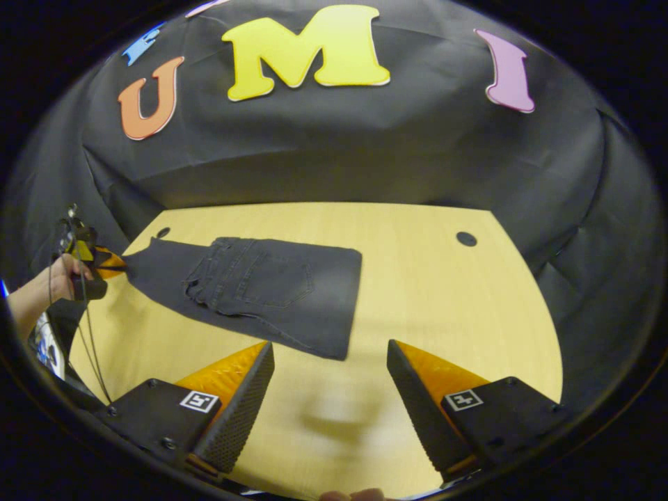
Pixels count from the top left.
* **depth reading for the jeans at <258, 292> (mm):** 345
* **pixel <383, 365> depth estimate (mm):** 268
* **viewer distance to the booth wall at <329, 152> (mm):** 461
